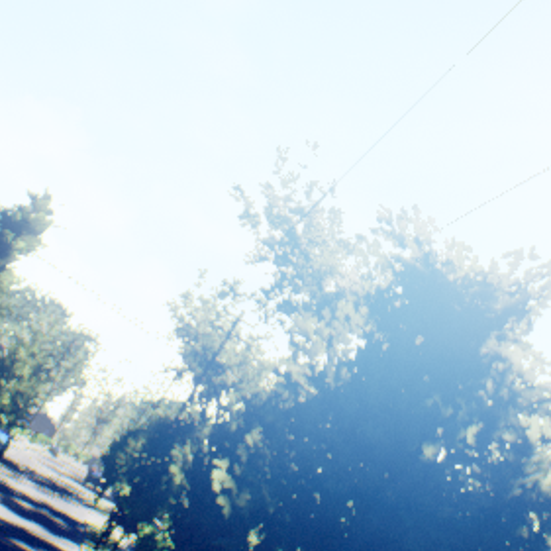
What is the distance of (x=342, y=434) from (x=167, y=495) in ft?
82.6

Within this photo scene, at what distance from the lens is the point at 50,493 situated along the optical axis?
163 feet

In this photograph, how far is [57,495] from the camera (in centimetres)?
5204

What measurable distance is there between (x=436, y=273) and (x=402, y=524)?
8.27ft

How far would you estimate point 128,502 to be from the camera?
1201 inches

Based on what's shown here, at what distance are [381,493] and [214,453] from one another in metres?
6.91

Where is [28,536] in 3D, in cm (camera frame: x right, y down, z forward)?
(-821, 873, 2693)

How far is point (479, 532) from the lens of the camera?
585cm

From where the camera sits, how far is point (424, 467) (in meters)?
6.42

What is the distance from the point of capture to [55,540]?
30.1 meters

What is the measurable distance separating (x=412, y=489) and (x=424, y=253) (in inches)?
97.6

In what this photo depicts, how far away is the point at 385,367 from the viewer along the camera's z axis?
6.71m

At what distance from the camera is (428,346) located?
716cm

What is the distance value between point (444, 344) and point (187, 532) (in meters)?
9.01

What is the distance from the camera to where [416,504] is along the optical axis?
6061 mm

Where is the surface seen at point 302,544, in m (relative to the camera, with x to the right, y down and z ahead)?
(0.42, 2.69, 7.34)

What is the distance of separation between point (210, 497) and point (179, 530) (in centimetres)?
150

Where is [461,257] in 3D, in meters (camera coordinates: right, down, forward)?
(2.43, -0.25, 7.81)
